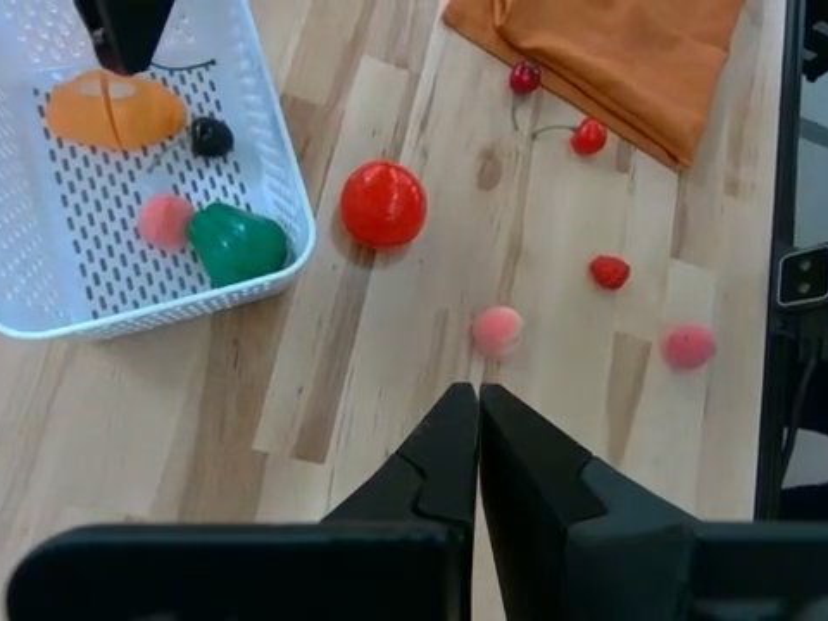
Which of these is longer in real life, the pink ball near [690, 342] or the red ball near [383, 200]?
red ball
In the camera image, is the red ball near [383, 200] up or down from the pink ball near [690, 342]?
up
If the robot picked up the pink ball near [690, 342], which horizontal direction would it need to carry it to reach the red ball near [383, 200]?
left
